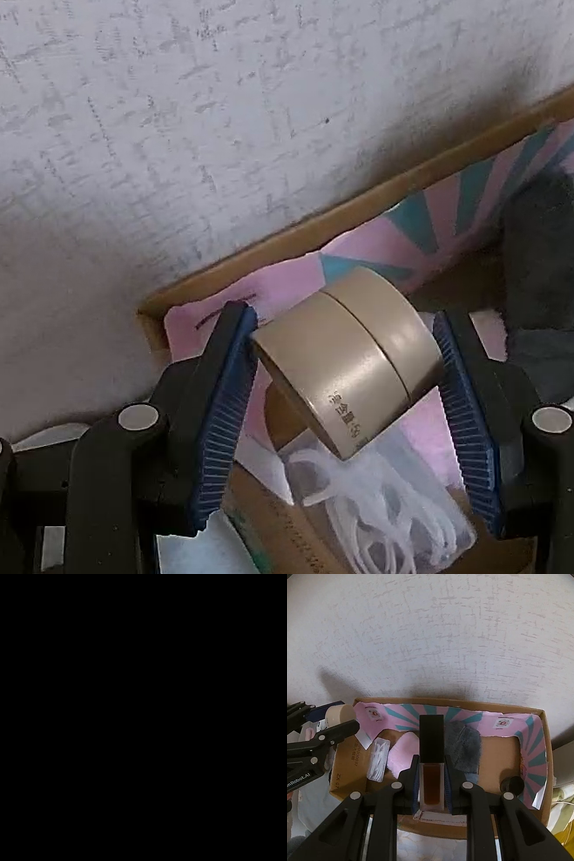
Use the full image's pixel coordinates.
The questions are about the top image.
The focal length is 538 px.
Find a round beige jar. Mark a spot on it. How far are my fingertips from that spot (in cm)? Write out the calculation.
Where the fingertips would meet: pixel (343, 356), depth ~ 13.1 cm
Round beige jar: pixel (355, 352), depth ~ 10.4 cm
Ahead = object depth - fingertip depth = 10.4 - 13.1 = -2.7 cm
Right of the fingertips ~ 0.3 cm
Down from the fingertips ~ -0.8 cm
Straight-line distance = sqrt(ahead**2 + right**2 + down**2) = sqrt((-2.7)**2 + 0.3**2 + (-0.8)**2) = 2.8 cm
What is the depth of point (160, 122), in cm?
13.8
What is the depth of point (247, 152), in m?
0.166
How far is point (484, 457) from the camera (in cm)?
7.5
